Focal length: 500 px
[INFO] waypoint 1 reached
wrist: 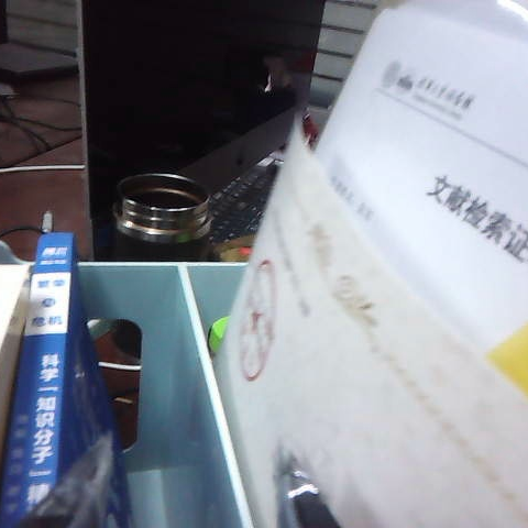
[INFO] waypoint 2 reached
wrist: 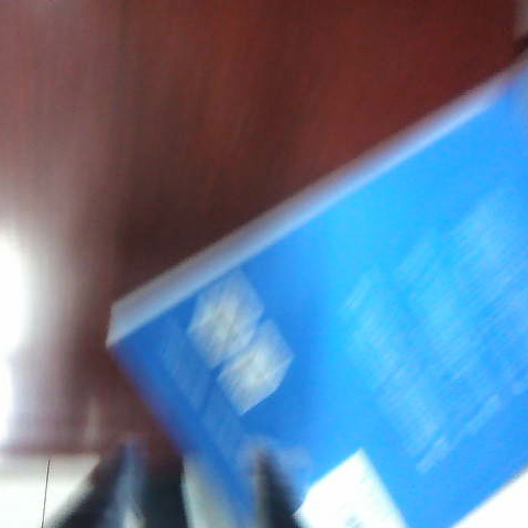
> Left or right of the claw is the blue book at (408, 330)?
right
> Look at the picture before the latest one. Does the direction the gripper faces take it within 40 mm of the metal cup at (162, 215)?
no
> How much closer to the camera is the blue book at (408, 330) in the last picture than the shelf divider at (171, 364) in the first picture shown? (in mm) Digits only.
67
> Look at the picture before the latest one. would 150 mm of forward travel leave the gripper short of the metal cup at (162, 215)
yes
